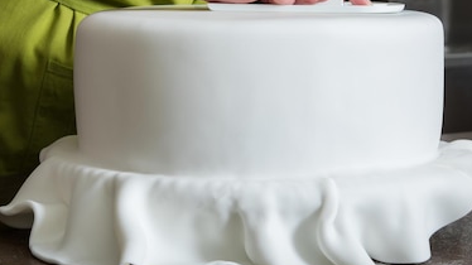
Judging from the image, the round cake tier is about 274 millimetres long.
Measured from the camera, the white fondant cake is 1168 millimetres away.
